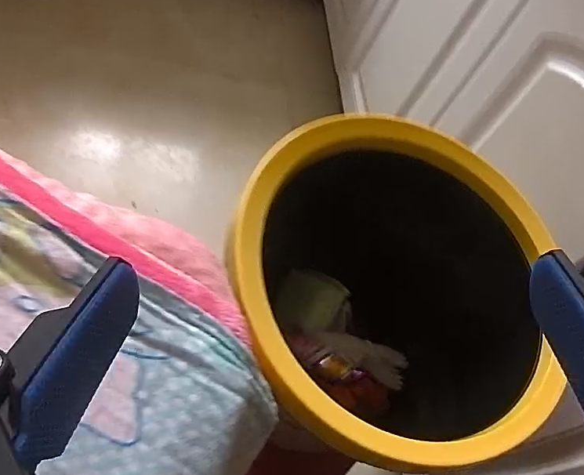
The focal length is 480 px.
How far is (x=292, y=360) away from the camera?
259 millimetres

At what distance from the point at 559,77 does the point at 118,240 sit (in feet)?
1.474

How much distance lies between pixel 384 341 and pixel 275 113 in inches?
27.67

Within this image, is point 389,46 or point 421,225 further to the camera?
point 389,46

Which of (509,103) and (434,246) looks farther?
(509,103)

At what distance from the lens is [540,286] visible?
0.106m

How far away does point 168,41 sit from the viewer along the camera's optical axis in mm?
1088

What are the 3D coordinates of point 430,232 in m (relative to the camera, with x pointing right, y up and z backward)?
(0.128, 0.002, -0.436)

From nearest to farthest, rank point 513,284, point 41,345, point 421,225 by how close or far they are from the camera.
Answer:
1. point 41,345
2. point 513,284
3. point 421,225

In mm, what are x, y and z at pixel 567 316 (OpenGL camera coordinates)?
(59, -20, -93)

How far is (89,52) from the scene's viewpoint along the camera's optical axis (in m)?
0.982

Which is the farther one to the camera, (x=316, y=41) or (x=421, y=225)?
(x=316, y=41)

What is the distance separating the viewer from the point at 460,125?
1.975ft

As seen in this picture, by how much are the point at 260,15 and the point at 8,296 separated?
125.4cm

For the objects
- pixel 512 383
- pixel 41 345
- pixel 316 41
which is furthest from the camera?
pixel 316 41

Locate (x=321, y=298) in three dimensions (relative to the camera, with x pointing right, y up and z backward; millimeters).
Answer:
(27, -59, -461)

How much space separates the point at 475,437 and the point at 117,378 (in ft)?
0.691

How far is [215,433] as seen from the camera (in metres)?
0.181

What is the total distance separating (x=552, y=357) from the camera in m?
0.318

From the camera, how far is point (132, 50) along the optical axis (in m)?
1.032

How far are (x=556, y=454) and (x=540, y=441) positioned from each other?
0.024 metres

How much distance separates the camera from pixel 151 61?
1037 mm

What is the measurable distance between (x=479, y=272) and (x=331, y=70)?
93.8 cm
